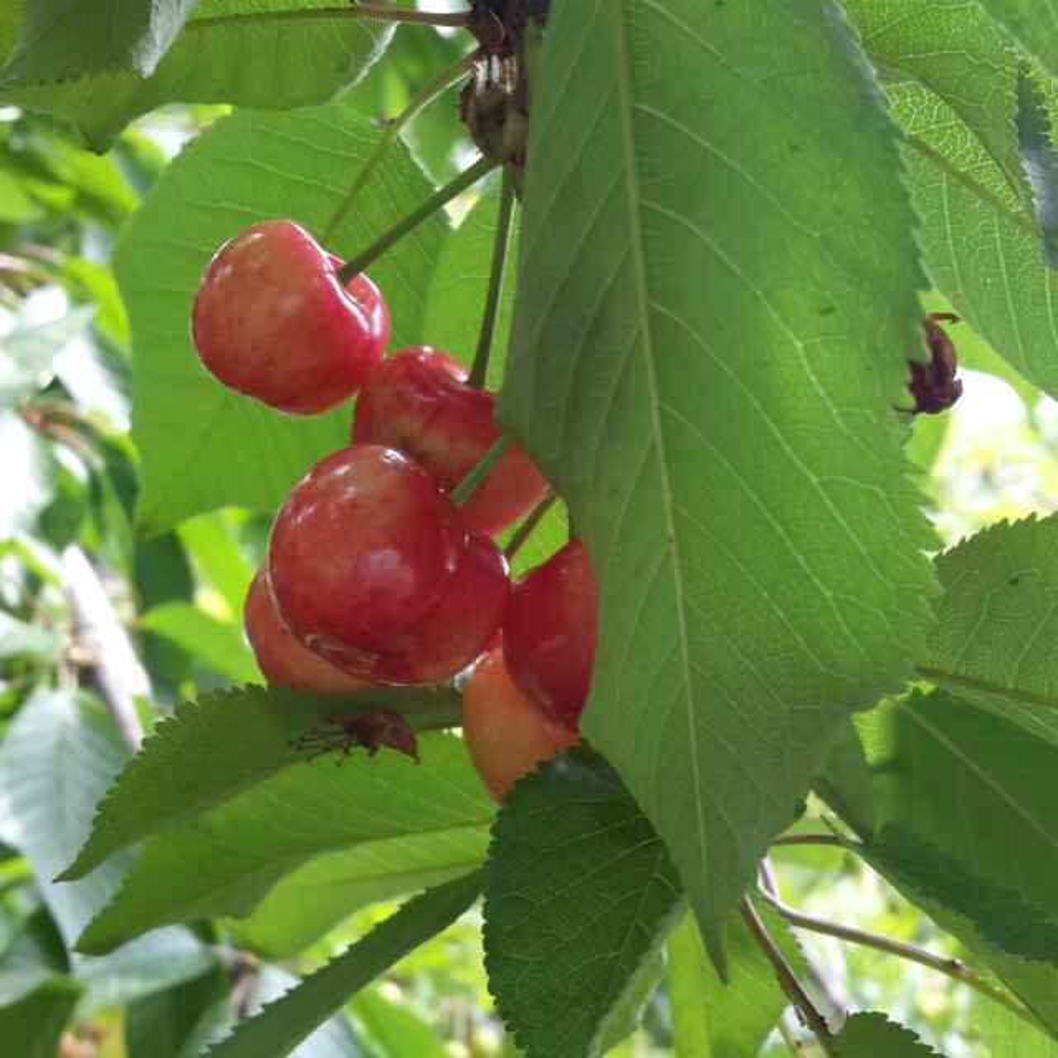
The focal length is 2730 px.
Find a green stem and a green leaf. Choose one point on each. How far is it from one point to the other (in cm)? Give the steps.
Green stem: at (903, 954), depth ~ 32.9 cm
Green leaf: at (169, 273), depth ~ 35.7 cm
Difference across the image ~ 12.5 cm
Depth difference = 35.7 - 32.9 = 2.8 cm
Distance = sqrt(difference across the image**2 + depth difference**2) = sqrt(12.5**2 + 2.8**2) = 12.8 cm
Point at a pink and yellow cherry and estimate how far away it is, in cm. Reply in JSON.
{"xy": [362, 551], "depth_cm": 26.3}
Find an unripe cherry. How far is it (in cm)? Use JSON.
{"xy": [286, 321], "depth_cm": 28.5}
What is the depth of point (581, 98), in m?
0.245
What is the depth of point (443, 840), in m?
0.334
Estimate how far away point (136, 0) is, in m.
0.258
